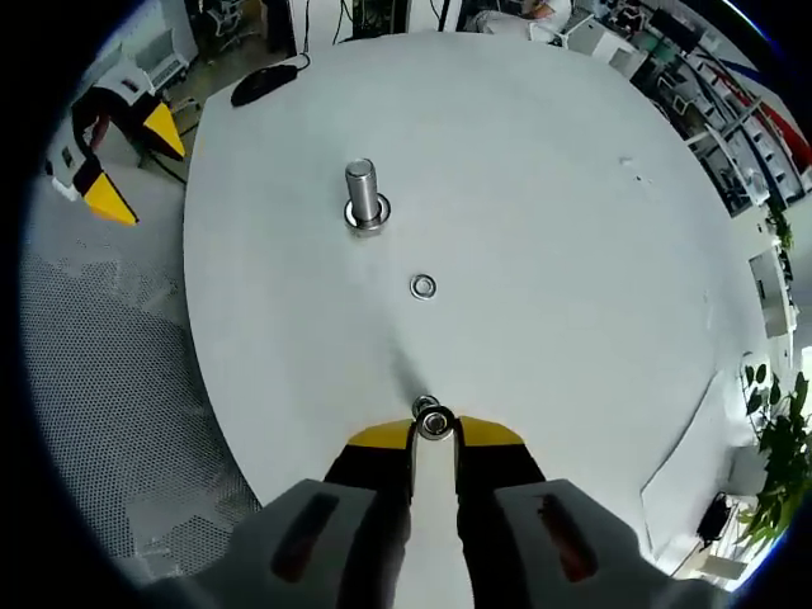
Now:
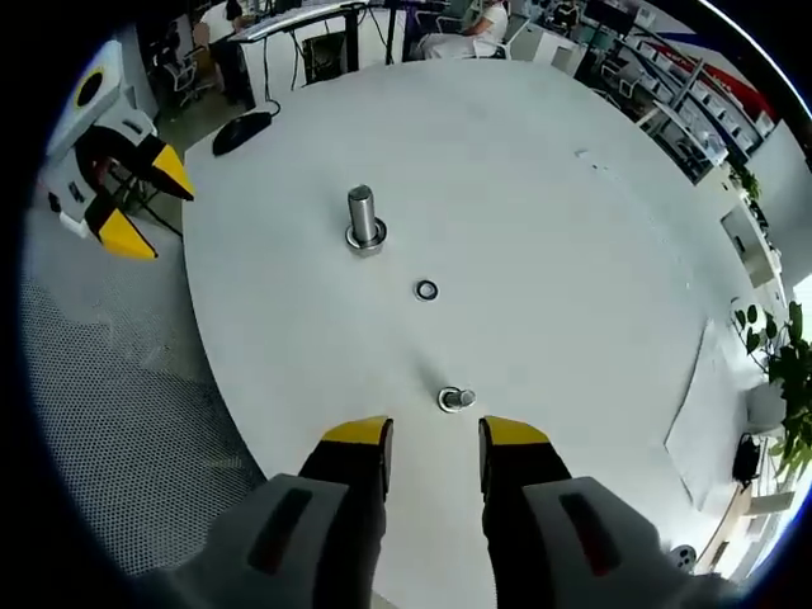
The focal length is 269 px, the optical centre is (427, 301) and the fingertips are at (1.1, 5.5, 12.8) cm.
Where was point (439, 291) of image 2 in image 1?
[436, 289]
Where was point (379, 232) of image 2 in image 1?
[382, 211]
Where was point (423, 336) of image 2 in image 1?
[410, 337]
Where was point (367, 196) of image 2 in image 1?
[367, 172]
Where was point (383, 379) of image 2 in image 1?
[360, 376]
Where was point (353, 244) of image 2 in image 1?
[351, 222]
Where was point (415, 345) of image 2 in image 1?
[400, 346]
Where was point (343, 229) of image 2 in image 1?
[342, 204]
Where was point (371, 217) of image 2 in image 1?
[372, 195]
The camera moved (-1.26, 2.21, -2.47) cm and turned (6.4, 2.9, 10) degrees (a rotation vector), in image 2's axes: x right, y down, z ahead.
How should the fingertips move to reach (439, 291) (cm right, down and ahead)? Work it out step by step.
Match in image 1: (436, 289)
Lens distortion: small
Corrected for the turn = (436, 289) rotated by (-6.4, -2.9, -10) degrees = (423, 319)
Disparity in y = 319 − 291 = 28 px
Pixels from centre = 319 − 301 = 18 px
Depth = (focal length × move down − pixels from centre × move ahead) / disparity = (269 × 2.21 − 18 × (-2.47)) / 28 = (594.49 − (-44.46)) / 28 = 638.95 / 28 = 22.8 cm
Right of the camera = (x − centre x) × depth / focal length = (439 − 427) × 22.8 / 269 = 1.0 cm
Down from the camera = (y − centre y) × depth / focal length = (291 − 301) × 22.8 / 269 = -0.8 cm
Offset = (right, down, depth) − fingertips = (1.0, -0.8, 22.8) − (1.1, 5.5, 12.8) = (-0.1, -6.3, 10.0) cm
Would closing now pinch that exact spot? no
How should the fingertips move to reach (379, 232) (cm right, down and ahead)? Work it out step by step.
Match in image 1: (382, 211)
Lens distortion: small
Corrected for the turn = (382, 211) rotated by (-6.4, -2.9, -10) degrees = (357, 252)
Disparity in x = 357 − 379 = -22 px
Pixels from centre = 357 − 427 = -70 px
Depth = (focal length × move right − pixels from centre × move ahead) / disparity = (269 × (-1.26) − (-70) × (-2.47)) / (-22) = (-338.94 − 172.9) / (-22) = -511.84 / (-22) = 23.3 cm
Right of the camera ≈ -4.3 cm
Down from the camera ≈ -6.2 cm
Offset = (right, down, depth) − fingertips = (-4.3, -6.2, 23.3) − (1.1, 5.5, 12.8) = (-5.4, -11.7, 10.5) cm
Would closing now pinch that exact spot? no
